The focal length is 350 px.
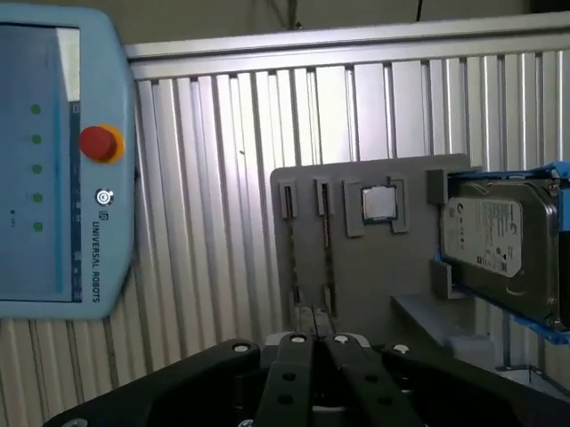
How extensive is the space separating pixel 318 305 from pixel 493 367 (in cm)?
17.1

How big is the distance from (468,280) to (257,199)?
215 mm

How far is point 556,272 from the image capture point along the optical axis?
223 mm

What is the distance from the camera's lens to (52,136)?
32.7 cm

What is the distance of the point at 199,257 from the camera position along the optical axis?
372 mm

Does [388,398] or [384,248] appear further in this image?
[384,248]

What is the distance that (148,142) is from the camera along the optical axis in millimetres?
359

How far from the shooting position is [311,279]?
0.368 metres

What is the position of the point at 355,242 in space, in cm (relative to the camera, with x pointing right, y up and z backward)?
(7.3, -2.6, -36.5)

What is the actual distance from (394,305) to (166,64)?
13.36 inches

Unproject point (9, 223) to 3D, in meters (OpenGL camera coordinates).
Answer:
(-0.265, -0.006, -0.334)

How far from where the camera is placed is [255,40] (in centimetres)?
34.9

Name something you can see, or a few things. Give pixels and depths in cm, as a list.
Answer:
- grey tray (374, 268): 36.8 cm

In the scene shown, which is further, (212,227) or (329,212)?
(212,227)

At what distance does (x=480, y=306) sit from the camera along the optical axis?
385 millimetres

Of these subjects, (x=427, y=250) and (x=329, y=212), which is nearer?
(x=329, y=212)

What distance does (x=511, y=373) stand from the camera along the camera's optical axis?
0.383m

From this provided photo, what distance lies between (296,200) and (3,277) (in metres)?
0.295
